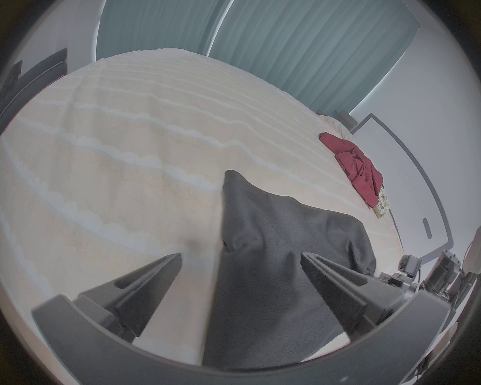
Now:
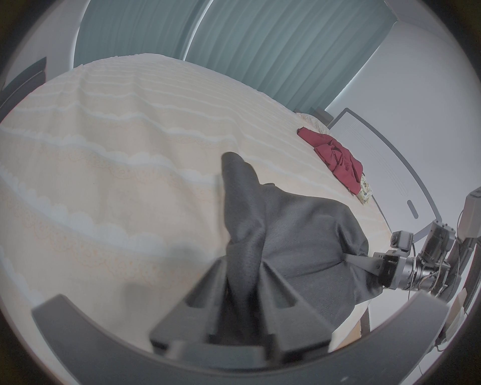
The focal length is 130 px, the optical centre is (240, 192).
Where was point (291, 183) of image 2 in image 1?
[307, 194]
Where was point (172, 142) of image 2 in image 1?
[191, 146]
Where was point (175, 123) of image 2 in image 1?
[195, 126]
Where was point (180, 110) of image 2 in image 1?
[200, 111]
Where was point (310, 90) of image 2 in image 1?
[335, 92]
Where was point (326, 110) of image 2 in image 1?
[350, 114]
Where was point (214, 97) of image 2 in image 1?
[235, 97]
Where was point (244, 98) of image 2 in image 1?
[266, 99]
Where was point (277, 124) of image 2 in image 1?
[299, 127]
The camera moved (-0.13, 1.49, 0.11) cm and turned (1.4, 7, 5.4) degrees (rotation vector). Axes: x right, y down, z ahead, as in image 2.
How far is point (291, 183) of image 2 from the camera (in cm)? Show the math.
Same point in image 1: (307, 194)
Lens distortion: too large to triangulate
Depth by eye ≈ 22.6 cm
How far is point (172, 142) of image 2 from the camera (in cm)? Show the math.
Same point in image 1: (191, 146)
Lens distortion: too large to triangulate
Depth by eye ≈ 14.8 cm
